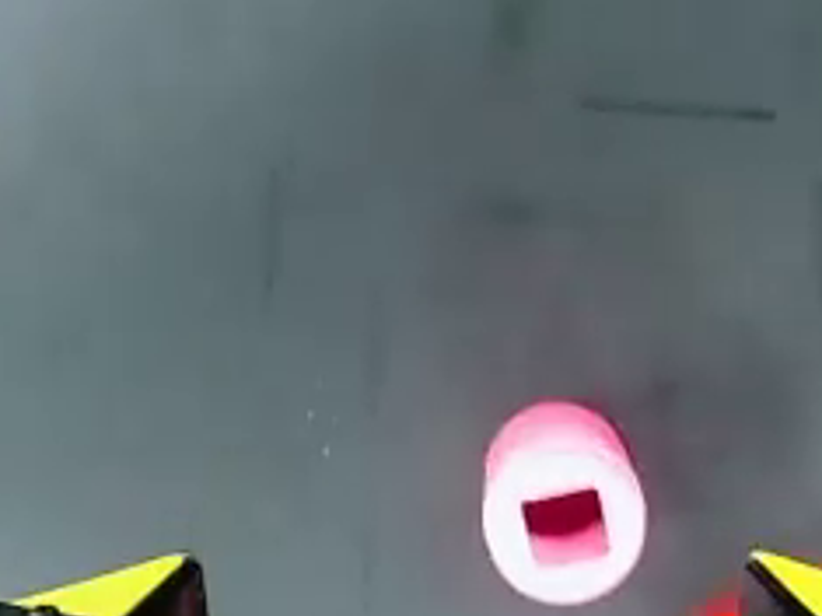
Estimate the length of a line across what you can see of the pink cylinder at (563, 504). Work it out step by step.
Actual size ~ 3.3 cm
Edge pixels: (484, 504), (641, 504)
Size in pixels = 641 - 484 = 157 px
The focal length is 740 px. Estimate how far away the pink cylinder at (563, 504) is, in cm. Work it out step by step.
Depth = focal length * actual size / size in pixels = 740 * 3.3 / 157 = 15.6 cm
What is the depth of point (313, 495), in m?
0.21
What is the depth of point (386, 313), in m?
0.20
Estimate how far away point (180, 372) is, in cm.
21.0
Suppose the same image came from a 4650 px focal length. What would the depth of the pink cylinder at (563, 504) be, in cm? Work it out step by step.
Depth = focal length * actual size / size in pixels = 4650 * 3.3 / 157 = 97.7 cm
